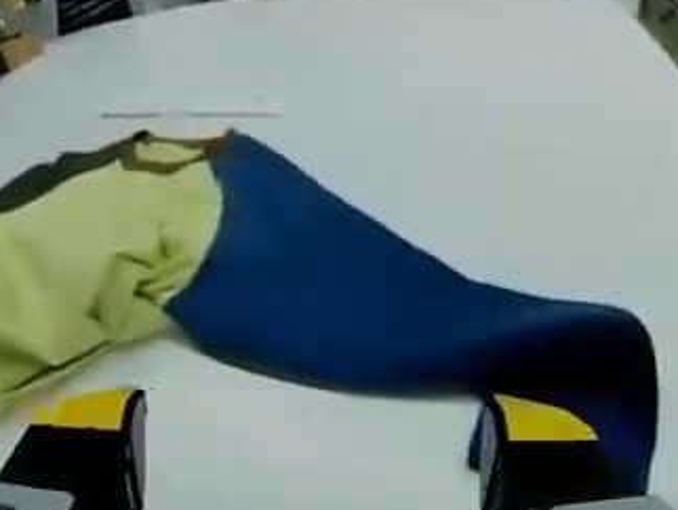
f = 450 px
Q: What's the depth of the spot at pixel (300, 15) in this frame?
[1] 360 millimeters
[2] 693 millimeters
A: [2]
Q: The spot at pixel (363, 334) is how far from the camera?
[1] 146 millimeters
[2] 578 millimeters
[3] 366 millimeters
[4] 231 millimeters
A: [4]
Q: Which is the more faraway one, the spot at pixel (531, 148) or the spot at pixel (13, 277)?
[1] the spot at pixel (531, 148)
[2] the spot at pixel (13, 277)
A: [1]
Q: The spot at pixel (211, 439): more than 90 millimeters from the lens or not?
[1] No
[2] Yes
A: [2]
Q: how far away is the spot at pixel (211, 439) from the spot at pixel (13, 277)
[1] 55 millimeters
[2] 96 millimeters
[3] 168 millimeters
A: [3]
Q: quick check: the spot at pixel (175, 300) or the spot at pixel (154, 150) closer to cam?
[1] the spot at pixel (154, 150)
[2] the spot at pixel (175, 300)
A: [2]
